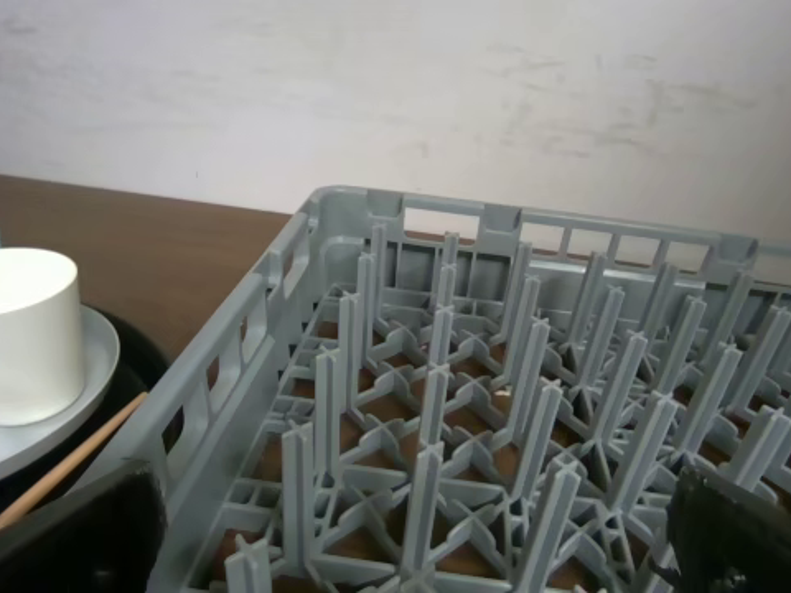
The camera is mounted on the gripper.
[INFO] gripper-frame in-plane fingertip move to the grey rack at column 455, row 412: Right: 2.5 cm, down: 14.3 cm
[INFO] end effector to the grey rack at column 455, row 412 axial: 21.3 cm
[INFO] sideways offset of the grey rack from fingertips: Right: 2.5 cm
